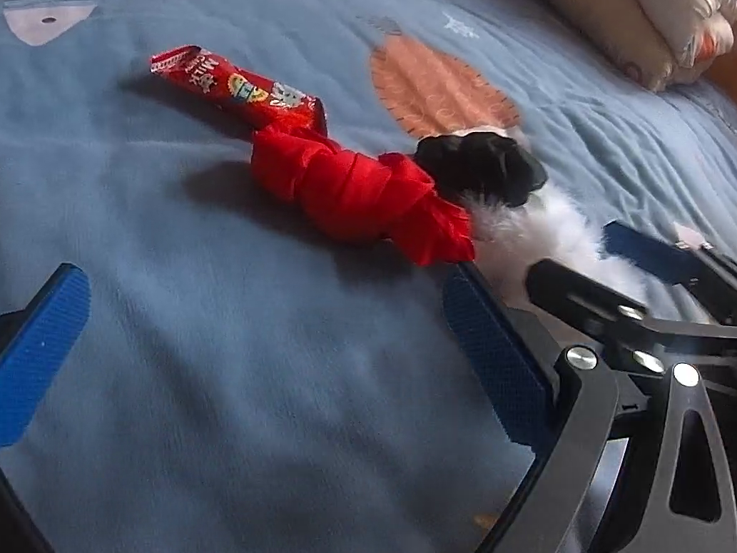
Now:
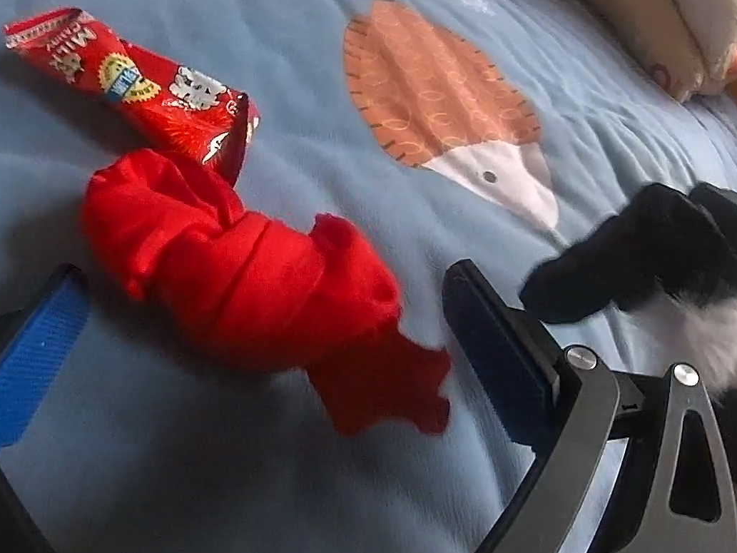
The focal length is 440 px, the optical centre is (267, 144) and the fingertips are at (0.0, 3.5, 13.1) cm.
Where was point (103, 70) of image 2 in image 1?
[231, 83]
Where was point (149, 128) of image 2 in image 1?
[266, 118]
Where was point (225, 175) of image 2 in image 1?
[323, 136]
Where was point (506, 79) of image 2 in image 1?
[490, 84]
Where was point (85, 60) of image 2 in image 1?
[216, 77]
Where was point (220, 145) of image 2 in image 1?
[311, 126]
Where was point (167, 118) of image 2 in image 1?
[276, 111]
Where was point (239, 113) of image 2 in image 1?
[316, 109]
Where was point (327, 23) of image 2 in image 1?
[357, 54]
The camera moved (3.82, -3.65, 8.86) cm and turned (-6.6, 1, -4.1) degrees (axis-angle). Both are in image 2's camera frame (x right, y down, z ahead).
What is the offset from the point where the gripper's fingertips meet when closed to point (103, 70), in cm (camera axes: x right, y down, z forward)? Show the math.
Match in image 1: (231, 83)
Lens distortion: small
Corrected for the turn = (231, 83) rotated by (6.6, -1, 4.1) degrees = (229, 27)
Parallax in x = 229 − 103 = 126 px
Pixels from centre = 229 − 267 = -38 px
Depth = (focal length × move right − pixels from centre × move ahead) ÷ parallax = (440 × 3.82 − (-38) × 8.86) ÷ 126 = (1680.8 − (-336.68)) ÷ 126 = 2017.48 ÷ 126 = 16.0 cm
Right of the camera ≈ -6.3 cm
Down from the camera ≈ -2.8 cm
From the fingertips = (right, down, depth) − fingertips = (-6.3, -2.8, 16.0) − (0.0, 3.5, 13.1) = (-6.3, -6.3, 2.9) cm
Is that point where the fingertips would close? no
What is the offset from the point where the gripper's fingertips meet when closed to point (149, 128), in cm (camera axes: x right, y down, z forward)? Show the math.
Match in image 1: (266, 118)
Lens distortion: small
Corrected for the turn = (266, 118) rotated by (6.6, -1, 4.1) degrees = (262, 66)
Parallax in x = 262 − 149 = 113 px
Pixels from centre = 262 − 267 = -5 px
Depth = (focal length × move right − pixels from centre × move ahead) ÷ parallax = (440 × 3.82 − (-5) × 8.86) ÷ 113 = (1680.8 − (-44.3)) ÷ 113 = 1725.1 ÷ 113 = 15.3 cm
Right of the camera = (x − centre x) × depth ÷ focal length = (149 − 267) × 15.3 ÷ 440 = -4.1 cm
Down from the camera = (y − centre y) × depth ÷ focal length = (128 − 144) × 15.3 ÷ 440 = -0.6 cm
From the fingertips = (right, down, depth) − fingertips = (-4.1, -0.6, 15.3) − (0.0, 3.5, 13.1) = (-4.1, -4.1, 2.2) cm
Is that point where the fingertips would close? no
